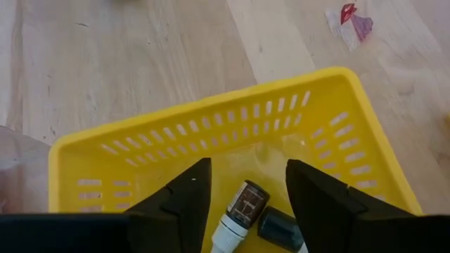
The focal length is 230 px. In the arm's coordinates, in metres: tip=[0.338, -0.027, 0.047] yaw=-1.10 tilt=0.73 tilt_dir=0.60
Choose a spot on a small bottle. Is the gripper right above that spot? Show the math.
Small bottle: pixel (239, 206)
Going straight down, the gripper lands at: (249, 180)
Offset right in the picture ~ -0.006 m
Offset up in the picture ~ -0.018 m
Picture right, in the arm's axes = (cos(yaw), sin(yaw)) = (cos(-1.10), sin(-1.10)) = (0.454, -0.891)
Picture up, in the arm's axes = (-sin(yaw), cos(yaw)) = (0.891, 0.454)
Move = offset right * picture right + offset up * picture up = -0.006 * (0.454, -0.891) + (-0.018) * (0.891, 0.454) = (-0.019, -0.003) m
Goal = tip + move = (0.338, -0.027) + (-0.019, -0.003) = (0.319, -0.030) m
Distance to move = sqrt((-0.019)**2 + (-0.003)**2) = 0.019 m
Lined up (within 0.02 m)? 0.019 < 0.02, so yes
